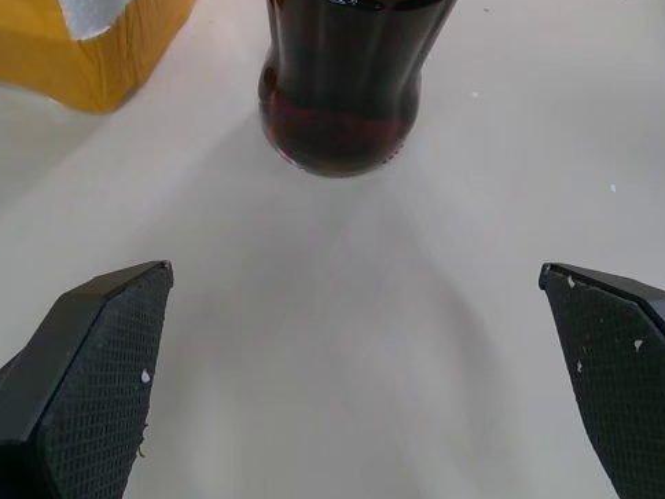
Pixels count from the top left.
Prompt: What distance separates the point at <661, 307> from the camera? [inches]
Response: The point at <661, 307> sits about 3.0 inches away.

Prompt: What distance separates the point at <371, 238> from the point at <437, 216>? [inches]
Response: I get 1.0 inches.

Prompt: Could you estimate how far the point at <323, 215> is from the camera? [inches]
Response: Maybe 7.0 inches.

Prompt: Distance between the point at <323, 215> and the point at <414, 149> please
[inches]
Response: Looks like 1.7 inches.

Prompt: please estimate depth for the point at <437, 216>
[inches]
Response: It's 7.2 inches away.

Prompt: how far behind the point at <628, 378>, depth-wise, is the point at <414, 149>? [inches]
Response: About 4.5 inches.

